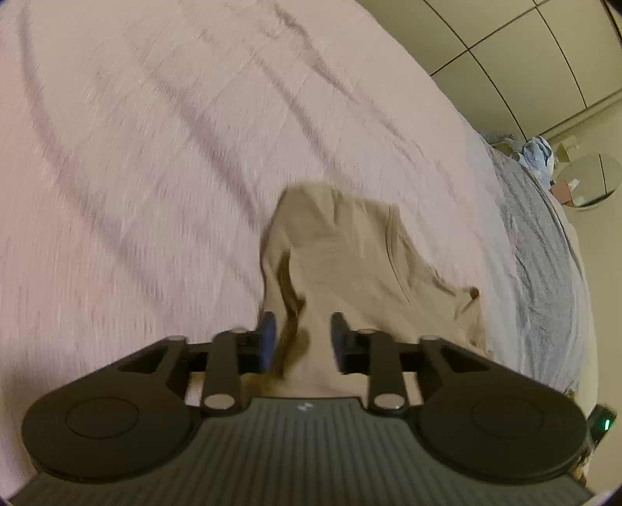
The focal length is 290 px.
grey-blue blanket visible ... yes
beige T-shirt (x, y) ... (350, 265)
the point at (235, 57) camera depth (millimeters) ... 251
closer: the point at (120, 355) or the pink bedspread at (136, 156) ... point at (120, 355)
